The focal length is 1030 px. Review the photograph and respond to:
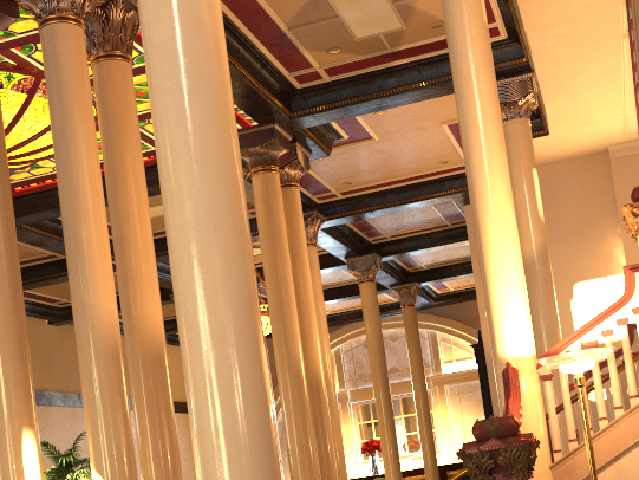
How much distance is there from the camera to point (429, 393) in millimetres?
29248

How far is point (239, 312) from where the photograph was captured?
4.25 m

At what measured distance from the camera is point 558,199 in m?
18.1

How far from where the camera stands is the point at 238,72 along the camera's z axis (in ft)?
38.3

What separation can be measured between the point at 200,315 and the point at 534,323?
864 cm

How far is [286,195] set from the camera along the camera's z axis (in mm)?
14037

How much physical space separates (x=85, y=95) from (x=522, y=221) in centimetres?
584

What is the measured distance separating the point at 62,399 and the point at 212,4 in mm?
20429

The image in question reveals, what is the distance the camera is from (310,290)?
543 inches

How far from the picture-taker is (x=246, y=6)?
10.9 metres

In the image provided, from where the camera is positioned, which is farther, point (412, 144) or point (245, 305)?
point (412, 144)

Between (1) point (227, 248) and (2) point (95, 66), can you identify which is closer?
(1) point (227, 248)

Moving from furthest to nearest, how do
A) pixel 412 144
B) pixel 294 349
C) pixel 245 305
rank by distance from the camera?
pixel 412 144, pixel 294 349, pixel 245 305

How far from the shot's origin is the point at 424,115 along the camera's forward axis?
48.1ft

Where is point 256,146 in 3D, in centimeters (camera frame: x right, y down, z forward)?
(-78, -113, 1324)

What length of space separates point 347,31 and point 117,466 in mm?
5806

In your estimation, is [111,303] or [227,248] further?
[111,303]

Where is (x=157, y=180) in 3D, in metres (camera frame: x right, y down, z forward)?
(-2.29, -0.80, 15.10)

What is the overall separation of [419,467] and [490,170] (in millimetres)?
19137

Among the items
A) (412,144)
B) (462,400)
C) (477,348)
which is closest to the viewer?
(412,144)

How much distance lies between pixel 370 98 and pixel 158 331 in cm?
506

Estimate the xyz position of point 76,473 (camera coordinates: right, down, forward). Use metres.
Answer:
(-2.03, 1.97, 8.64)

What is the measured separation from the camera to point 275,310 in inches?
508
